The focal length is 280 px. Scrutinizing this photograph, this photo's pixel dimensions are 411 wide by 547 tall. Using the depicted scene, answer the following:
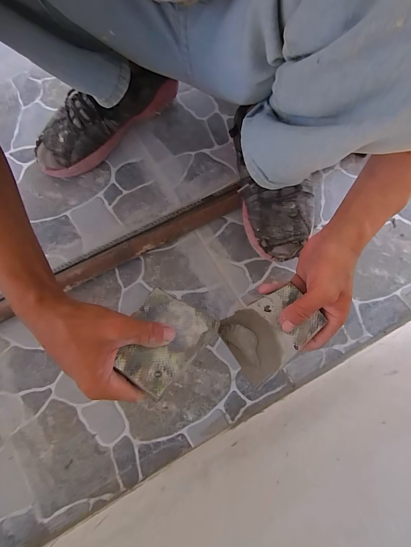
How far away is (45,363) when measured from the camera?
43.9 centimetres

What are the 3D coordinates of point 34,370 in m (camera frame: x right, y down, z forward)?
(-0.266, 0.151, 0.435)

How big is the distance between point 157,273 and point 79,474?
315mm

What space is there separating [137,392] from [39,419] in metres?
0.26

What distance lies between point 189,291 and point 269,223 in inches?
6.54

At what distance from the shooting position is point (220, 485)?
28.3 cm

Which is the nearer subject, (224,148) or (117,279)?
(117,279)

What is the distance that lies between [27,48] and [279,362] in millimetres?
425

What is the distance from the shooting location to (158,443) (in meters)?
0.41

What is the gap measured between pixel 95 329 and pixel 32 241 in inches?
4.64

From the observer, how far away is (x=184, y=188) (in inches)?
19.47

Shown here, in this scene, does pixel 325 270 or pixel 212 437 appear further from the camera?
pixel 212 437

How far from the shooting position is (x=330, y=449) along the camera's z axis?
23.7 cm

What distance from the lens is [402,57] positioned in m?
0.11

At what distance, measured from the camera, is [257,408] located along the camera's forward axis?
0.42 m

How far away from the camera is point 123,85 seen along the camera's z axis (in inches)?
14.27

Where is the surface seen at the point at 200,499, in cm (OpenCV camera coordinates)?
(-0.5, 22.5, 27.8)

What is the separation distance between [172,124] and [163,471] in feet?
1.87

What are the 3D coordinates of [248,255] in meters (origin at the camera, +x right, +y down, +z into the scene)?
(0.072, -0.031, 0.467)

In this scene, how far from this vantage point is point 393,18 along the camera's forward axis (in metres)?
0.10

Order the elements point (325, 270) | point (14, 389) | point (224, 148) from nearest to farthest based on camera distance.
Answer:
point (325, 270)
point (14, 389)
point (224, 148)

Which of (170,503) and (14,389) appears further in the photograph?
(14,389)

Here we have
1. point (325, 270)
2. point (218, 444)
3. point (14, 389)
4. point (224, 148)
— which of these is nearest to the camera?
point (325, 270)
